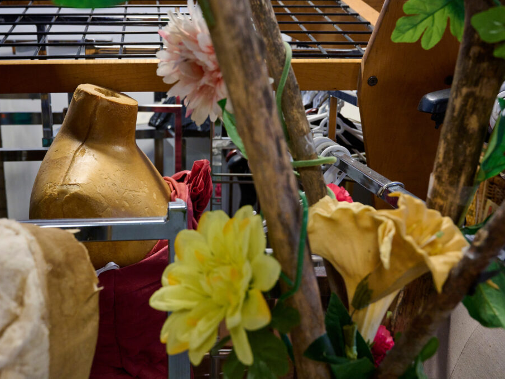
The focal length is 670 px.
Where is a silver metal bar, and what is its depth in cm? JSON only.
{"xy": [369, 178], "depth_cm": 103.4}
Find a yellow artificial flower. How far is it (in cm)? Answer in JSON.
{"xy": [216, 284], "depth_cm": 65.4}
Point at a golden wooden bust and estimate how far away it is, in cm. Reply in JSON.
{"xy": [100, 171], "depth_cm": 106.3}
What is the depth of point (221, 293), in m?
0.65
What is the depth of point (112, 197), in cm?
105.3
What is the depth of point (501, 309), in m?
0.68
